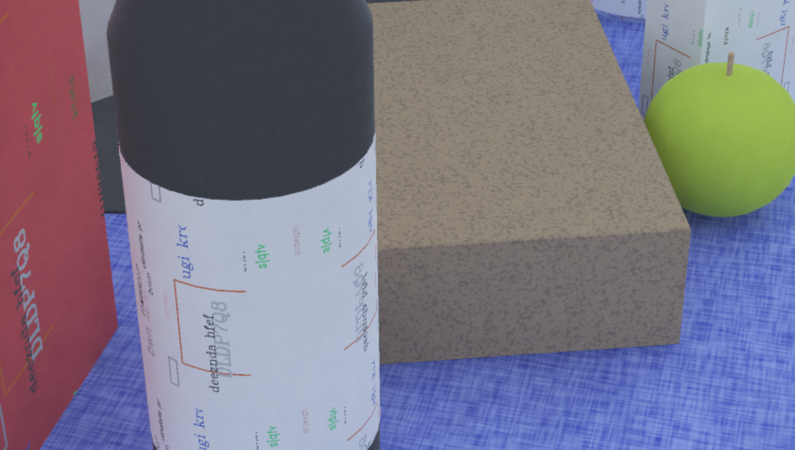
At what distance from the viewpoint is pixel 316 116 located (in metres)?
0.476

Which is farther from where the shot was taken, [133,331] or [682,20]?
[682,20]

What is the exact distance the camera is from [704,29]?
0.749m

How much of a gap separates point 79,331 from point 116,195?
0.130 m

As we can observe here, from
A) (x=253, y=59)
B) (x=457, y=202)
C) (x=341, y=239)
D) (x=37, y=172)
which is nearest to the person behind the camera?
(x=253, y=59)

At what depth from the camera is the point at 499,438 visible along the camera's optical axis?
2.053 feet

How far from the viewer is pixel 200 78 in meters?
0.463

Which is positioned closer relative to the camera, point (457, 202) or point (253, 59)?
point (253, 59)

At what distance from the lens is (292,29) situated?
1.521 ft

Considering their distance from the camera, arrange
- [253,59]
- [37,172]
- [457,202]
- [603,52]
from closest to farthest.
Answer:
[253,59], [37,172], [457,202], [603,52]

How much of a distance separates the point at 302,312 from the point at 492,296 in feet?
0.498

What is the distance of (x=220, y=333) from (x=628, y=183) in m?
0.215

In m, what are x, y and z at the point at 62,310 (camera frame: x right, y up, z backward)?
(-0.121, -0.031, -0.625)

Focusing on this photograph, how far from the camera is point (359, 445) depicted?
1.819 feet

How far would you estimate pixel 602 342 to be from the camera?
664mm

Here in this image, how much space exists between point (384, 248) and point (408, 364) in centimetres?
5.6

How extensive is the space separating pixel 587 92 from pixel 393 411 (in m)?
0.171

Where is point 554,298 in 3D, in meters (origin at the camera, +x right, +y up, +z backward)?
(0.059, -0.028, -0.650)

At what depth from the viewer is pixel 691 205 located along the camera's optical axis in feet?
2.390

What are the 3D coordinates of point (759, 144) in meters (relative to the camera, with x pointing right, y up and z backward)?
(0.148, 0.033, -0.707)

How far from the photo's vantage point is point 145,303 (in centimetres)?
52.4

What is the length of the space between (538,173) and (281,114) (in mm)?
219

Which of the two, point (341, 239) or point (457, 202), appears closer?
point (341, 239)
